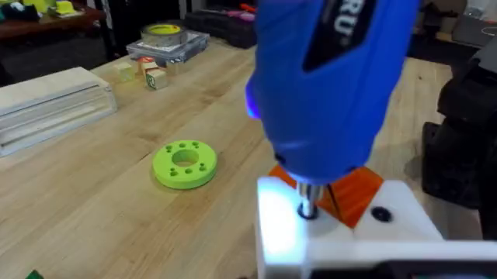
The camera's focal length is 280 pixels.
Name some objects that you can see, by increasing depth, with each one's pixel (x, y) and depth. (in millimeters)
- blue electric screwdriver: [324, 77], 75 mm
- green plastic ring: [181, 164], 409 mm
- wooden box: [35, 111], 438 mm
- wooden letter block: [156, 79], 575 mm
- wooden letter block: [125, 72], 598 mm
- wooden letter block: [143, 60], 630 mm
- wooden letter block: [174, 67], 642 mm
- tape roll: [154, 35], 678 mm

